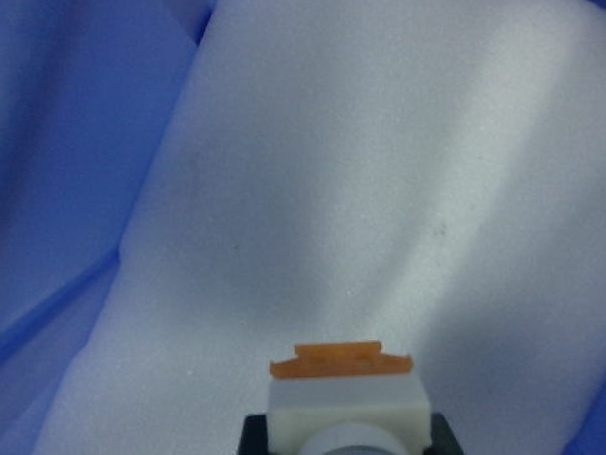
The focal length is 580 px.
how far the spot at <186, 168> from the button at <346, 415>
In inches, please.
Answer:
4.5 inches.
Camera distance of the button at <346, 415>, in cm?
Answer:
13.3 centimetres.
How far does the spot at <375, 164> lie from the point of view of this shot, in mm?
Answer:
216 millimetres.
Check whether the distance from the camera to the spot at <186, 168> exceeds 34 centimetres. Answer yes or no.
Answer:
No.
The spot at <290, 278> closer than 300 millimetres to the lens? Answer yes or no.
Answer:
Yes.
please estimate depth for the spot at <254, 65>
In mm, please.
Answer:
207 millimetres.
